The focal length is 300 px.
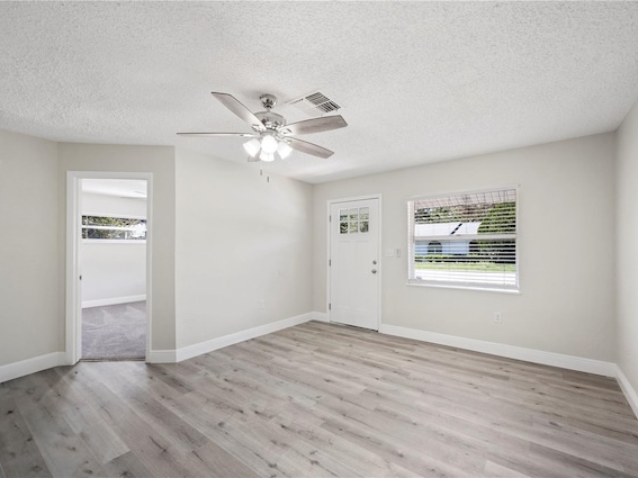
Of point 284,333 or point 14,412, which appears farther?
point 284,333

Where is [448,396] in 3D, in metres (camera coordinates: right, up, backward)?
(1.14, -1.39, -2.58)

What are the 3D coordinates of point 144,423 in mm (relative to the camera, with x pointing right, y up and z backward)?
(-1297, -1378, -2259)

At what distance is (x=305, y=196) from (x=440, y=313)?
9.55 feet

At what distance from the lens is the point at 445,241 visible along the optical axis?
3985 millimetres

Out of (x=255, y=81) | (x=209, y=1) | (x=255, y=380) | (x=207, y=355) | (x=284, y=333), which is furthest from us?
(x=284, y=333)

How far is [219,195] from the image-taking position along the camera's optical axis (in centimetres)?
397

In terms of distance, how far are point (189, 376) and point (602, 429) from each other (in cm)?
350

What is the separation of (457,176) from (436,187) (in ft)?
0.99

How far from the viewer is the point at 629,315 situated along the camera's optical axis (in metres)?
2.45

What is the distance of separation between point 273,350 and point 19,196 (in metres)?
3.19

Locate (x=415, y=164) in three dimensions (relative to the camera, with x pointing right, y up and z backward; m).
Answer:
(1.37, 1.05, -4.15)

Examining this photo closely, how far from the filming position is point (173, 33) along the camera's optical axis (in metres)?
1.64

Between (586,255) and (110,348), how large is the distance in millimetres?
5687

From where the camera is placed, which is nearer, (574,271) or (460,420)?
(460,420)

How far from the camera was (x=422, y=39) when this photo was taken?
5.41 feet

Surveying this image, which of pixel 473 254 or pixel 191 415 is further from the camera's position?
pixel 473 254

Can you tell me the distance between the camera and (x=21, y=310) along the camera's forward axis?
10.3 ft

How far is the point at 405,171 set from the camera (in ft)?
14.2

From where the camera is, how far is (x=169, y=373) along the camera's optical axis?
314 centimetres

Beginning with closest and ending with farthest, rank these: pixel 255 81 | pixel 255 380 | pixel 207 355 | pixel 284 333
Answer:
pixel 255 81 < pixel 255 380 < pixel 207 355 < pixel 284 333

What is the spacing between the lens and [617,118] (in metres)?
2.60

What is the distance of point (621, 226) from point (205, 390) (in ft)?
13.5
